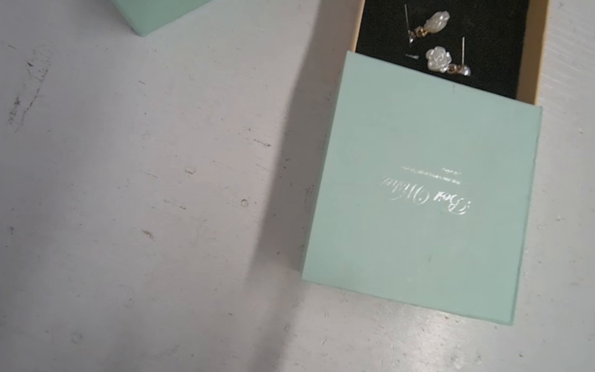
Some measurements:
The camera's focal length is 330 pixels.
farther of the jewelry box at x=418, y=189 and the surface at x=143, y=89: the surface at x=143, y=89
the surface at x=323, y=191 compared to the surface at x=444, y=8, nearer: the surface at x=323, y=191
the surface at x=292, y=71 depth value: 16.8 cm
